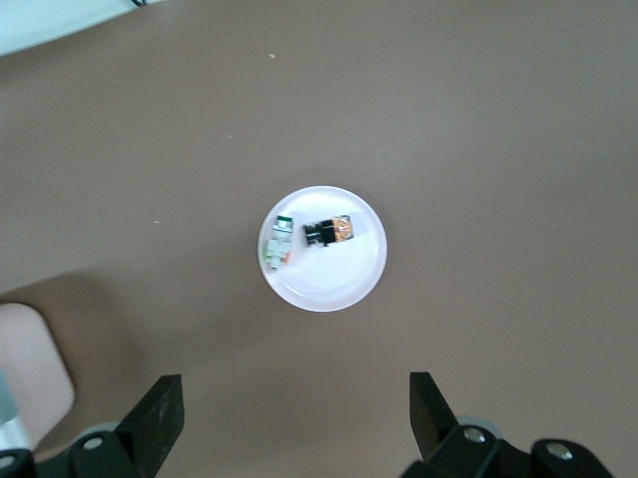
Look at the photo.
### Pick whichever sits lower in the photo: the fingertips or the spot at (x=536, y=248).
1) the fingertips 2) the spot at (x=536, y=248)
1

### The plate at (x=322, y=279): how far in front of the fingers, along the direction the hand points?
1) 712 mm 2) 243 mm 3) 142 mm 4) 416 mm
4

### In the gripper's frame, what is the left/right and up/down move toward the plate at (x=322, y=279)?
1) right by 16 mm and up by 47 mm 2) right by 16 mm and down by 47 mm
2

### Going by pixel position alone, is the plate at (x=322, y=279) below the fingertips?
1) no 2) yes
1

